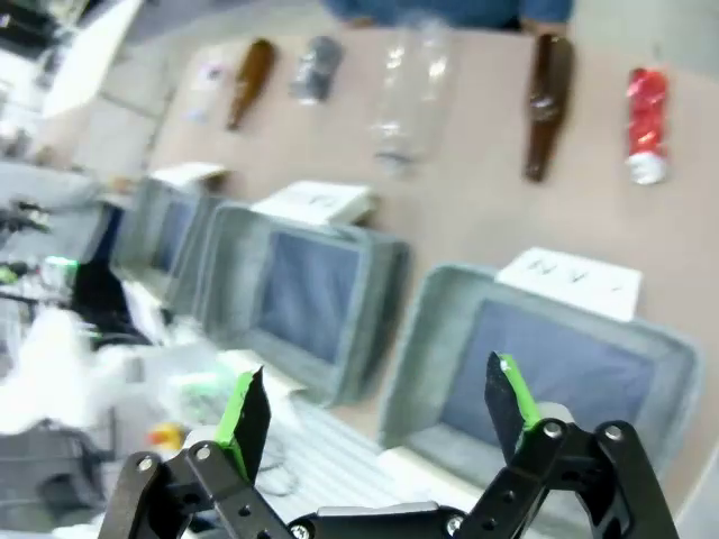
depth of the point at (172, 500)
A rough figure will do.
0.09 m.
Less than 0.033 m from the camera: is that where the point at (612, 464) is? Yes or no?
No.
What's the depth of the point at (223, 471) in this frame? A rough figure will do.
0.09 m.
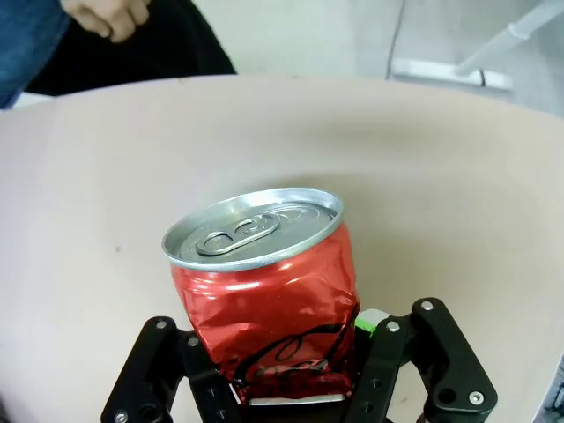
depth of the red can @ (265, 295)
A rough figure will do.
0.09 m.
Less than 0.4 m from the camera: is that where the point at (231, 171) is? Yes or no?
Yes.
What's the depth of the point at (350, 102) in this frame? A rough figure will do.
0.15 m.
